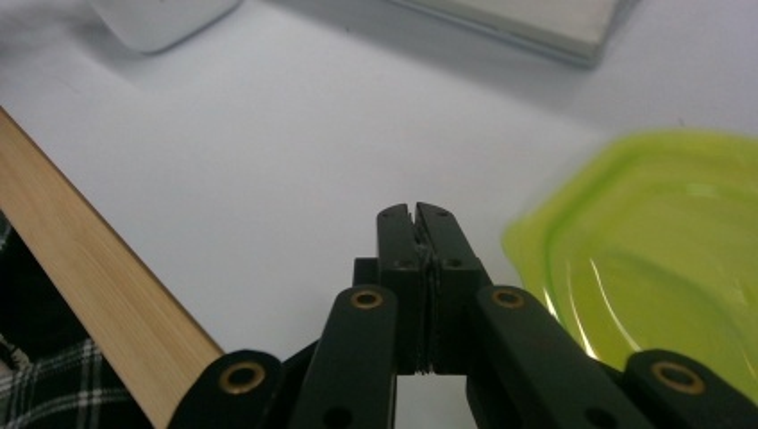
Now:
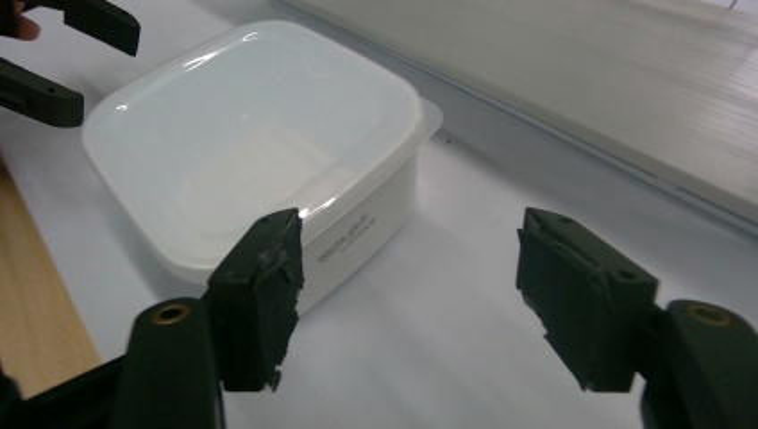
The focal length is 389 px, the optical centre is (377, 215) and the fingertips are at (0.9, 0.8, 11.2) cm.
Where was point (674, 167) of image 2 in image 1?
[514, 19]
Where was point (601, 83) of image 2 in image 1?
out of view
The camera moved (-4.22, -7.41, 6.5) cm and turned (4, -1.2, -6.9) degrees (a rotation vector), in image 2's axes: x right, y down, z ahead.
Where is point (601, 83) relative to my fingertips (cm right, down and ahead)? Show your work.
In image 1: out of view, so can't triangulate
Estimated depth ≈ 21.7 cm
Right of the camera ≈ 12.6 cm
Down from the camera ≈ -7.5 cm
Offset = (right, down, depth) − fingertips = (12.6, -7.5, 21.7) − (0.9, 0.8, 11.2) = (11.7, -8.3, 10.5) cm
Between the fingers? no
